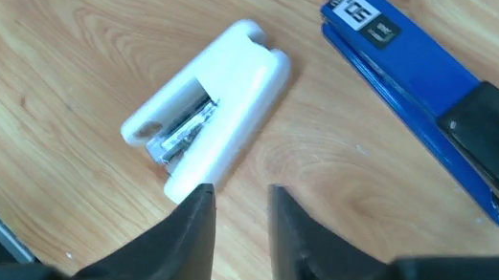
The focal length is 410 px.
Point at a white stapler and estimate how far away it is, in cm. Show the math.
Pixel: (195, 124)
Edges: (179, 73), (245, 146)
Size in pixels = sqrt((245 - 179)^2 + (146 - 73)^2) = 98 px
Real size ≈ 5.6 cm
Distance from the camera = focal length * real size / size in pixels = 410 * 5.6 / 98 = 23.4 cm
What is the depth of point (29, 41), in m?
0.31
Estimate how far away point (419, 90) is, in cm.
17.1
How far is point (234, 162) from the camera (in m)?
0.25
